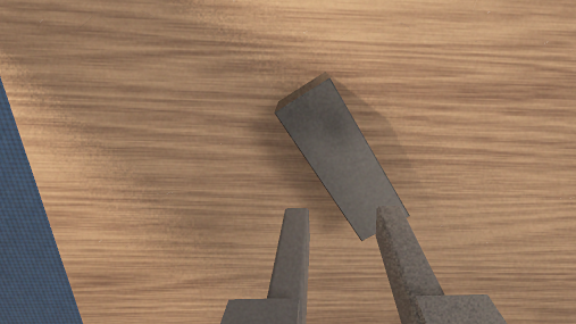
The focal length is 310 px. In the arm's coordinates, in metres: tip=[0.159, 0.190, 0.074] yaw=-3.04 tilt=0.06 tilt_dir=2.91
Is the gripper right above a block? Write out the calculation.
Block: pixel (337, 152)
Spot straight below the gripper: (329, 164)
Error right in the image ≈ 0.006 m
Error up in the image ≈ 0.009 m
Image right, in the arm's axes = (cos(yaw), sin(yaw)) = (cos(-3.04), sin(-3.04)) = (-0.995, -0.101)
Image up, in the arm's axes = (-sin(yaw), cos(yaw)) = (0.101, -0.995)
Move = error right × image right + error up × image up = 0.006 × (-0.995, -0.101) + 0.009 × (0.101, -0.995) = (-0.005, -0.010) m
Goal = tip + move = (0.159, 0.190) + (-0.005, -0.010) = (0.154, 0.180) m
Length of the move = √((-0.005)² + (-0.010)²) = 0.011 m
Lined up (within 0.02 m)? 0.011 < 0.02, so yes
